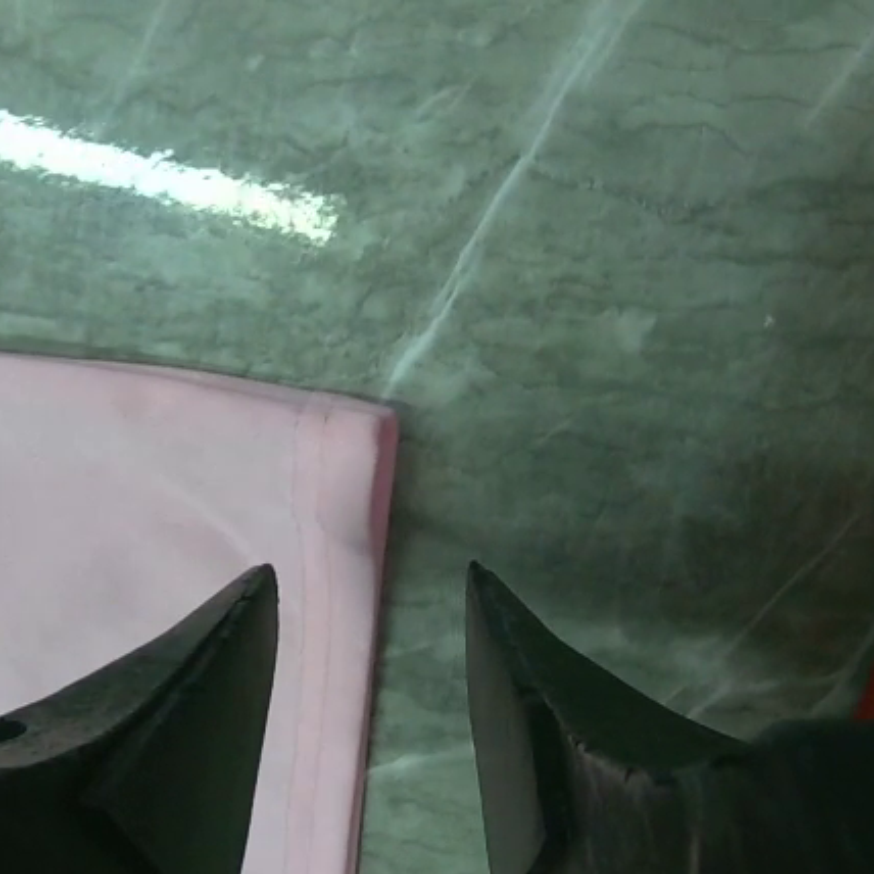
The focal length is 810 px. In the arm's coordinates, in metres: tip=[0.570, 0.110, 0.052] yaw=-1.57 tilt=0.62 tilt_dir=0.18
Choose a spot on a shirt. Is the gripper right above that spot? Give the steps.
Shirt: pixel (33, 491)
Spot straight below the gripper: (391, 534)
Offset right in the picture ≈ -0.084 m
Offset up in the picture ≈ 0.007 m
Picture right, in the arm's axes = (cos(yaw), sin(yaw)) = (cos(-1.57), sin(-1.57)) = (0.001, -1.000)
Picture up, in the arm's axes = (-sin(yaw), cos(yaw)) = (1.000, 0.001)
Move = offset right · picture right + offset up · picture up = -0.084 · (0.001, -1.000) + 0.007 · (1.000, 0.001) = (0.007, 0.084) m
Goal = tip + move = (0.570, 0.110) + (0.007, 0.084) = (0.577, 0.194) m
Length of the move = √(0.007² + 0.084²) = 0.084 m
Lined up (within 0.02 m)? 0.084 ≥ 0.02, so no
